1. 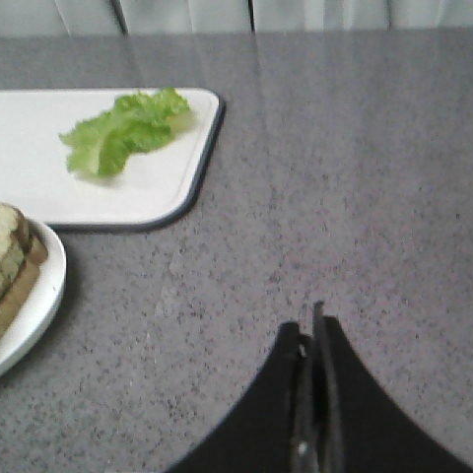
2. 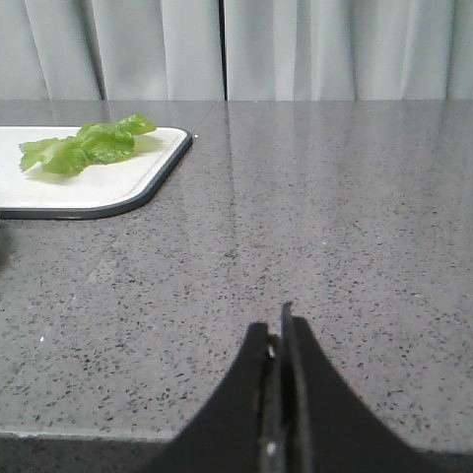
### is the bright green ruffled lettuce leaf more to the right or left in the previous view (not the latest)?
left

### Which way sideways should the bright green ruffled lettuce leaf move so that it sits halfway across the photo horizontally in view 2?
right

